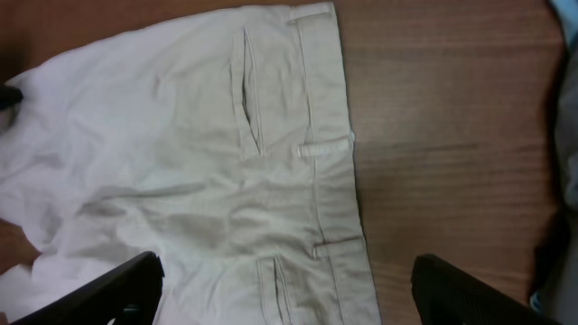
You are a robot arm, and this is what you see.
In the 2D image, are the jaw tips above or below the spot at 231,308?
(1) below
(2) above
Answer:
2
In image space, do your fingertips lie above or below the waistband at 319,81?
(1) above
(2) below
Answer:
2
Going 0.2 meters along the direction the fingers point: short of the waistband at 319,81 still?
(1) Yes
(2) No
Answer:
1
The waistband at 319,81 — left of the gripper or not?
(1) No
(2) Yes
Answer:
1
